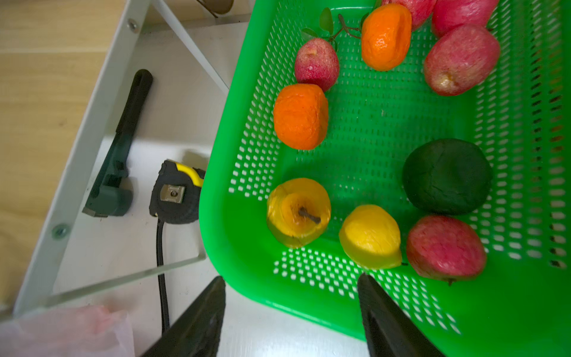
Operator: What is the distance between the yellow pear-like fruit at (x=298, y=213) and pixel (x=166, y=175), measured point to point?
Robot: 19.1 cm.
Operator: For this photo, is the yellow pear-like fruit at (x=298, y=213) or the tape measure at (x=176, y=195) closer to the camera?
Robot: The yellow pear-like fruit.
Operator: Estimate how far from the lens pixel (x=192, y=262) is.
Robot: 25.3 cm.
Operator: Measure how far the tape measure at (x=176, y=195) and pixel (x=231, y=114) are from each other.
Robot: 13.0 cm.
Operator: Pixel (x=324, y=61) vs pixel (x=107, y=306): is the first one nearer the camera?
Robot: Yes.
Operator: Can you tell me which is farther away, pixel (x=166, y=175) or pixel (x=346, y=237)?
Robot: Pixel (x=166, y=175).
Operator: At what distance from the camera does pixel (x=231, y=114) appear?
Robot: 17.7 cm.
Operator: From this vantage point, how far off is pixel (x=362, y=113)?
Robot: 24.8 cm.
